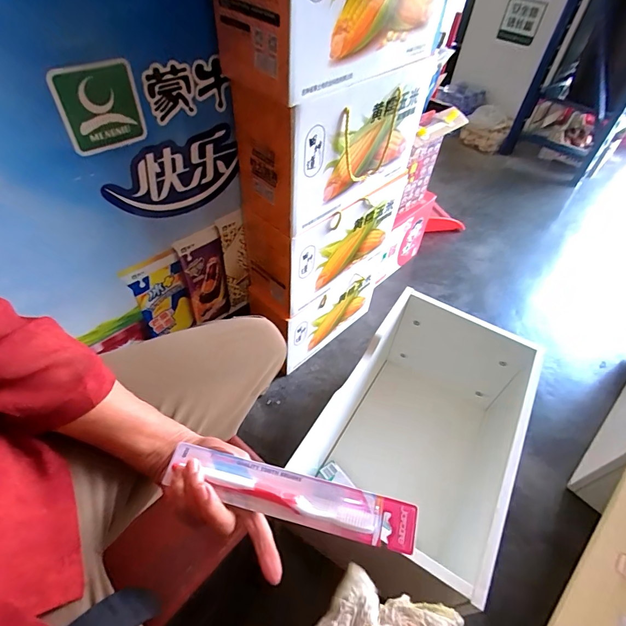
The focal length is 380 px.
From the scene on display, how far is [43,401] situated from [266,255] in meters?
0.48

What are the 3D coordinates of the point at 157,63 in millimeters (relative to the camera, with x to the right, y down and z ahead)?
(-198, -317, 478)

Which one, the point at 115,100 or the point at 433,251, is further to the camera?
the point at 433,251

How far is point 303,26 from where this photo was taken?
16.76 inches

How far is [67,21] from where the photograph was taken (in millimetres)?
391

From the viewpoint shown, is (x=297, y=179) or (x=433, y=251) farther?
(x=433, y=251)

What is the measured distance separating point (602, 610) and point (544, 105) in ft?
6.48

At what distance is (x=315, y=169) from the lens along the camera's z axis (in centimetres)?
58.8

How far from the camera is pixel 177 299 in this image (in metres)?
0.73

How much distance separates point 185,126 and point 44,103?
178 millimetres

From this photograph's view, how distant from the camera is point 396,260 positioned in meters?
1.16

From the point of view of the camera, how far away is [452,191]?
161.6 cm

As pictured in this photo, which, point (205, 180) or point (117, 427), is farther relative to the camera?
point (205, 180)

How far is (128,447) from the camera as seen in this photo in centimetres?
36.1

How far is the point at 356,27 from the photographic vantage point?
47.7cm

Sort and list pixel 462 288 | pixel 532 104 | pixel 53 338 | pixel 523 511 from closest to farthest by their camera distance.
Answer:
pixel 53 338 → pixel 523 511 → pixel 462 288 → pixel 532 104

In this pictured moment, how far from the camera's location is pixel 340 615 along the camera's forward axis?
0.29 meters

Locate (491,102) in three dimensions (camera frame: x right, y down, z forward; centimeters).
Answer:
(76.8, -90.7, 161.8)

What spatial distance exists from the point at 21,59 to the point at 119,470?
1.423ft

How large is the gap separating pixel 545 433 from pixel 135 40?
1090 millimetres

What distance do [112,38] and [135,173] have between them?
160 millimetres

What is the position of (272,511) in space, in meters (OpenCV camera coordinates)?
(-0.037, 0.182, 0.344)

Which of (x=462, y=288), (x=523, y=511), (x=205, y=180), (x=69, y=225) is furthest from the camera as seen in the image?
(x=462, y=288)
